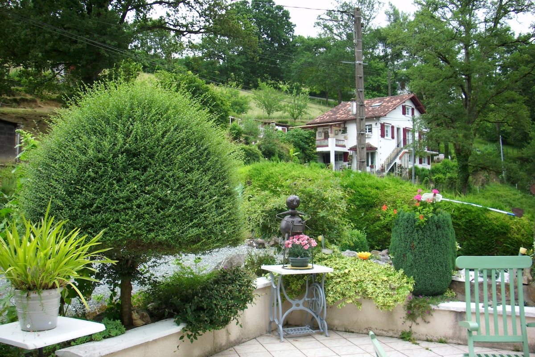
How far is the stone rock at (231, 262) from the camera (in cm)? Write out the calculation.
Endpoints: (215, 266), (244, 262)
Physical size ~ 40.8 cm
Size in pixels = sqrt((244 - 215)**2 + (266 - 262)**2) = 29 px
Focal length ~ 390 px
Distance = focal length * physical size / size in pixels = 390 * 40.8 / 29 = 548.7 cm
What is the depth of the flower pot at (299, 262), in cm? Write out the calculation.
Endpoints: (288, 259), (310, 258)
Physical size ~ 24.5 cm
Size in pixels = sqrt((310 - 288)**2 + (259 - 258)**2) = 22 px
Distance = focal length * physical size / size in pixels = 390 * 24.5 / 22 = 434.3 cm
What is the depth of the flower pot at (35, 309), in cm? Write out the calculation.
Endpoints: (15, 304), (60, 304)
Physical size ~ 24.9 cm
Size in pixels = 60 - 15 = 45 px
Distance = focal length * physical size / size in pixels = 390 * 24.9 / 45 = 215.8 cm
